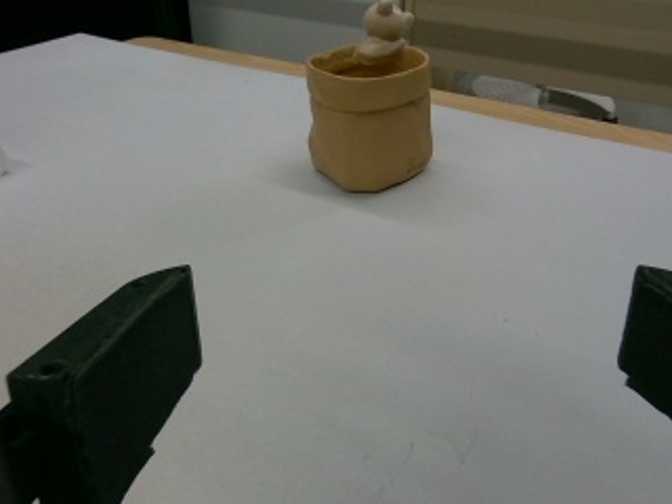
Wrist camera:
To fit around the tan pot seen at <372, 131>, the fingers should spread 3 in.
